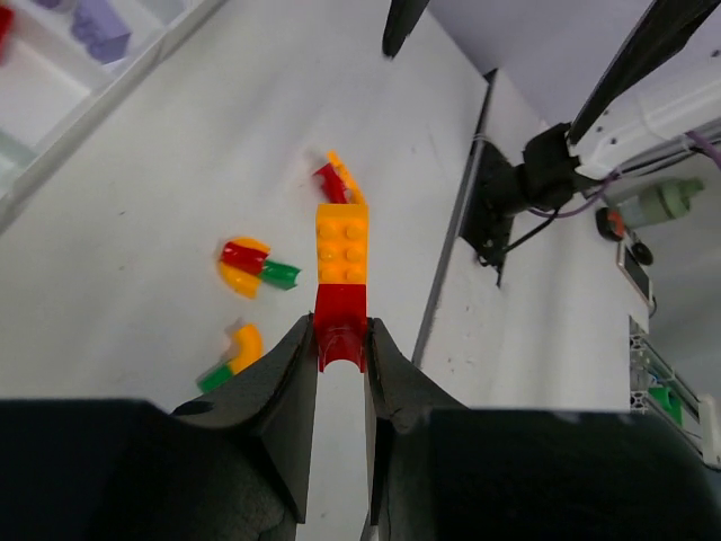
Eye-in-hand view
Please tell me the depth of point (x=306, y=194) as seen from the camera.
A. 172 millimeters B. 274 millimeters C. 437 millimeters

C

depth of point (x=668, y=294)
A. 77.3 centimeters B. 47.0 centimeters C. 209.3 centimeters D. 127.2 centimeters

D

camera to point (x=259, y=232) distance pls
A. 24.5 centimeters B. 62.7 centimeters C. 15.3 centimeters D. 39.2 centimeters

D

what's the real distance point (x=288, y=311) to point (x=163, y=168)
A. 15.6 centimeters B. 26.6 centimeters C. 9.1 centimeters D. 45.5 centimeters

A

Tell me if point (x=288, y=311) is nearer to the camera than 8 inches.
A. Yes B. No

B

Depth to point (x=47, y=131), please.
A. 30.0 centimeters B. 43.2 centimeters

A

